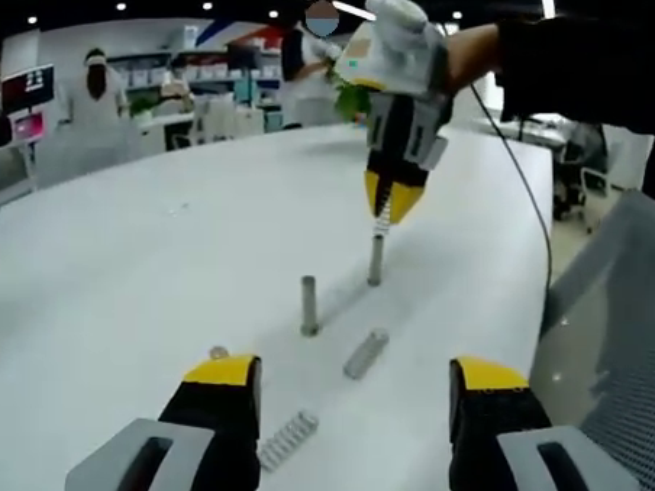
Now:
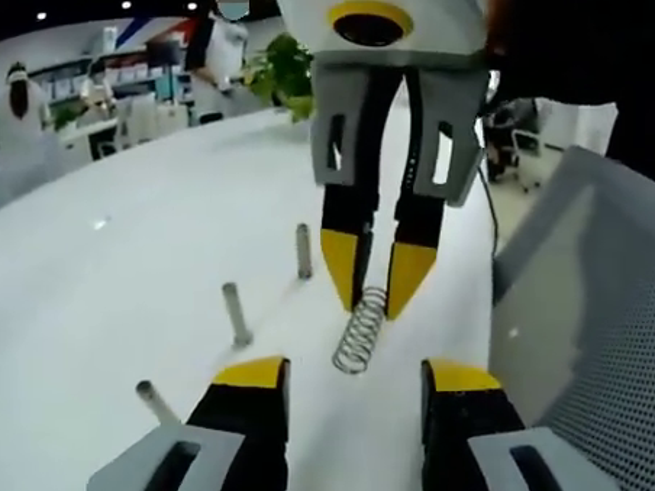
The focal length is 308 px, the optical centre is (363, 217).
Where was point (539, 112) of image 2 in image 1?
[609, 150]
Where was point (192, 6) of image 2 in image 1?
[273, 14]
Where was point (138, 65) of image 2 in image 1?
[217, 65]
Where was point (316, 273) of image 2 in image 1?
[384, 281]
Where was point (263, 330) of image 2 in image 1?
[329, 324]
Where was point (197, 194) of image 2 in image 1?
[274, 196]
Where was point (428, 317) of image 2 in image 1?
[478, 334]
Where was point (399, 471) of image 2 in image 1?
[428, 463]
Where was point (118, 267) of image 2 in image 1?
[192, 250]
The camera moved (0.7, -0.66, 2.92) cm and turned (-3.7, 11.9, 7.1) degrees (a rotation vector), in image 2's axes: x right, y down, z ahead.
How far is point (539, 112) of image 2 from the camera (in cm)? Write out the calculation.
In image 1: (609, 150)
Lens distortion: too large to triangulate
Depth by eye ≈ 306.0 cm
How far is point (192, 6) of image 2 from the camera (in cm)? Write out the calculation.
In image 1: (273, 14)
Lens distortion: too large to triangulate
Depth by eye ≈ 371.4 cm
